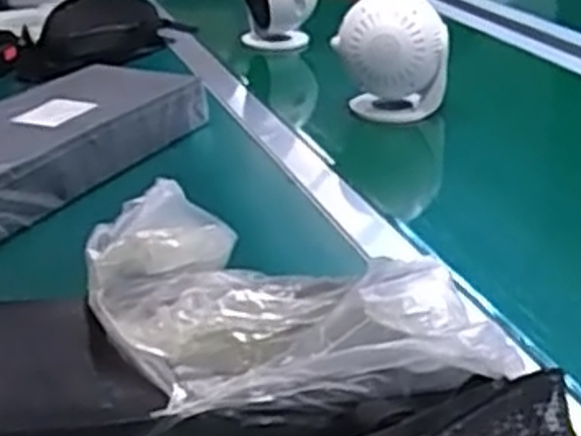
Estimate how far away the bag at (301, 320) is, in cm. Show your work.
Edge pixels: (87, 242), (523, 372)
True size ≈ 26.9 cm
Size in the image = sqrt((523 - 87)^2 + (372 - 242)^2) = 455 px
Focal length ≈ 960 px
Depth = focal length * true size / size in the image = 960 * 26.9 / 455 = 56.8 cm
